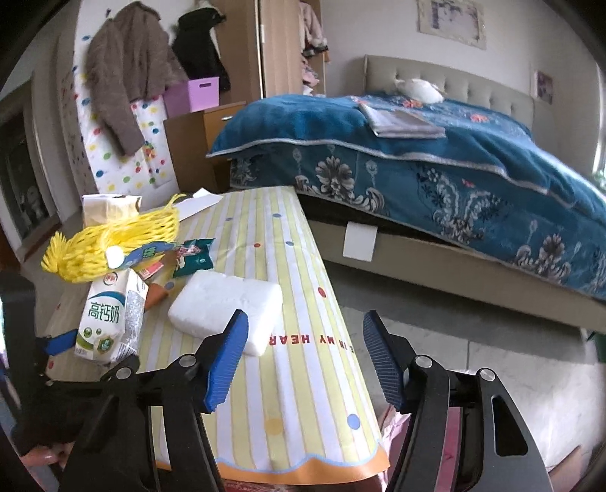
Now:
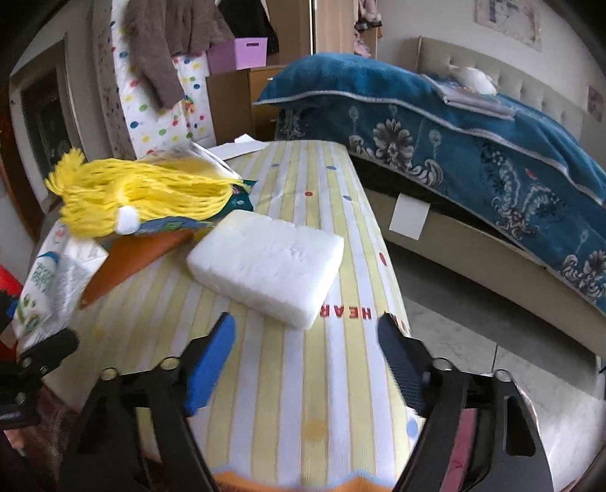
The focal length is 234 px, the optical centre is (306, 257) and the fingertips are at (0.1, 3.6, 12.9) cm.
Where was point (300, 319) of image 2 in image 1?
[253, 349]
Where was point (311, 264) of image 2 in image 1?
[256, 309]
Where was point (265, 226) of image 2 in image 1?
[221, 282]
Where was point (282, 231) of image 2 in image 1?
[234, 285]
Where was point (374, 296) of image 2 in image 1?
[311, 325]
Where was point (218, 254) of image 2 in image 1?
[190, 308]
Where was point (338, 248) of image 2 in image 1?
[277, 294]
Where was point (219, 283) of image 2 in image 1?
[194, 329]
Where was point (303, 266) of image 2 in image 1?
[251, 311]
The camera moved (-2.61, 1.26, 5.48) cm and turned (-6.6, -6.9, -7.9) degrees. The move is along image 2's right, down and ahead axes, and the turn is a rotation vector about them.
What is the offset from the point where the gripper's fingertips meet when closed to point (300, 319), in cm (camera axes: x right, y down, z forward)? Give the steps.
Same point in image 1: (253, 349)
Lens distortion: too large to triangulate
Depth by eye: about 13.4 cm
Right of the camera = (x - centre x) * depth / focal length = (300 - 306) * 13.4 / 234 = -0.3 cm
Down from the camera = (y - centre y) * depth / focal length = (319 - 257) * 13.4 / 234 = 3.6 cm
Offset = (right, down, depth) - fingertips = (-0.3, 3.6, 13.4) - (0.1, 3.6, 12.9) = (-0.4, 0.0, 0.5) cm
Would the fingertips close on that exact spot? yes
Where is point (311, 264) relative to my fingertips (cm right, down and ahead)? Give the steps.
Same point in image 1: (256, 309)
Lens distortion: too large to triangulate
Depth by eye: about 14.5 cm
Right of the camera = (x - centre x) * depth / focal length = (311 - 306) * 14.5 / 234 = 0.3 cm
Down from the camera = (y - centre y) * depth / focal length = (264 - 257) * 14.5 / 234 = 0.4 cm
Offset = (right, down, depth) - fingertips = (0.3, 0.4, 14.5) - (0.1, 3.6, 12.9) = (0.2, -3.2, 1.6) cm
Would the fingertips close on that exact spot? no
